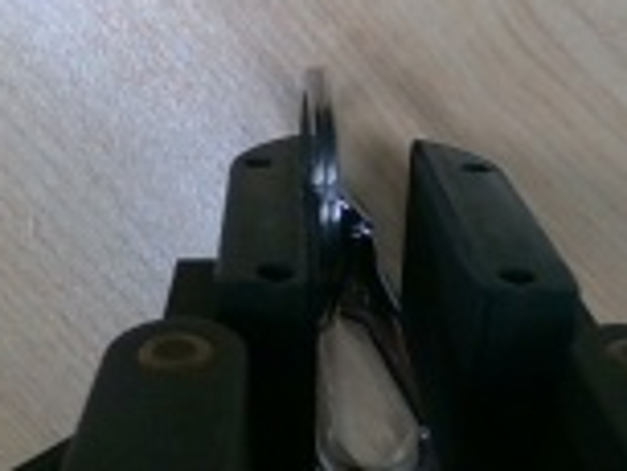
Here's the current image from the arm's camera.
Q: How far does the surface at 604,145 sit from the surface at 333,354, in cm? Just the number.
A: 4.2
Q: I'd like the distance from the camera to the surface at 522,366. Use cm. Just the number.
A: 7.5
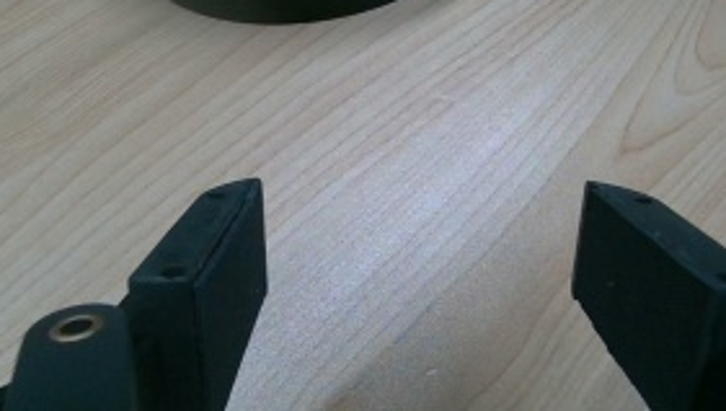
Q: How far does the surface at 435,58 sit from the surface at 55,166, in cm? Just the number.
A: 12.3
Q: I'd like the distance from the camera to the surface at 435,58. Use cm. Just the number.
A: 18.3
